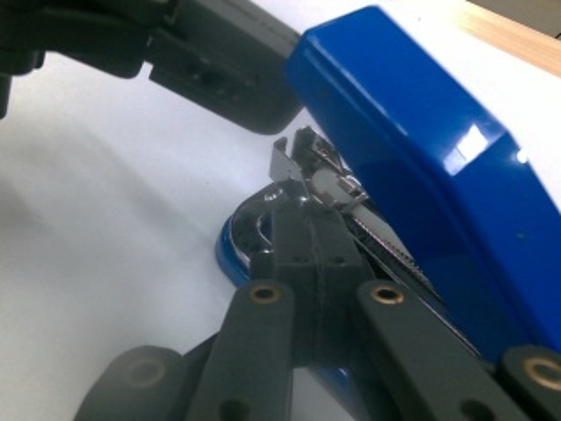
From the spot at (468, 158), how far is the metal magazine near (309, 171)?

A straight line from the spot at (468, 158) to the metal magazine near (309, 171) would be 3.8 cm long.

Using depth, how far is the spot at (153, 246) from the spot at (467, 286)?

The estimated distance from the spot at (467, 286) to the spot at (153, 246) is 9.7 cm.

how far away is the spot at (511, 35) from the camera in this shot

The camera sees the spot at (511, 35) at a depth of 29.1 cm.

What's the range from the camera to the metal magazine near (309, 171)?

The metal magazine near (309, 171) lies at roughly 9.9 cm from the camera.

